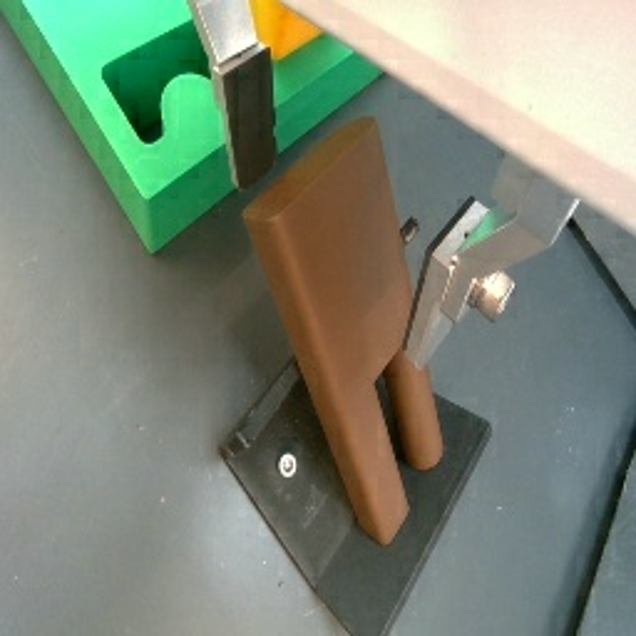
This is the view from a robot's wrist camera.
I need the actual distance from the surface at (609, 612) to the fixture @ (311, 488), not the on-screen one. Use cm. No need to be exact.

21 cm

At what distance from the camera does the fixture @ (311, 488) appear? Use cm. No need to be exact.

22 cm

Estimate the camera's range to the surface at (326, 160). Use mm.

144 mm

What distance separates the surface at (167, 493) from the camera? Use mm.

201 mm

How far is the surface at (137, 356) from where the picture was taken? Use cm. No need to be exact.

21 cm

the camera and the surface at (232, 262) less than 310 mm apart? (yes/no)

yes

